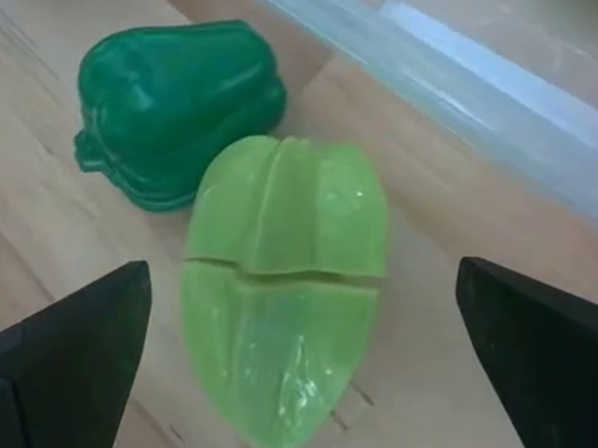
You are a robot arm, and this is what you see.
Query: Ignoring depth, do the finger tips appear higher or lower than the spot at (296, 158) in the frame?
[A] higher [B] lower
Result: B
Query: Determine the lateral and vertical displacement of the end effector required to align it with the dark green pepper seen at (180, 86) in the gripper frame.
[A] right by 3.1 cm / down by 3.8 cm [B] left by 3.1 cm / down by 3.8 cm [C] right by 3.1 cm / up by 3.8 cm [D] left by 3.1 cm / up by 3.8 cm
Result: D
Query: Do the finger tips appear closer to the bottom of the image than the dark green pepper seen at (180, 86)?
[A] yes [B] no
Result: A
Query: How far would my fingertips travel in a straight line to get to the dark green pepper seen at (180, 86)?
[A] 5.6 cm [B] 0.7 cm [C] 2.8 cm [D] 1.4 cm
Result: A
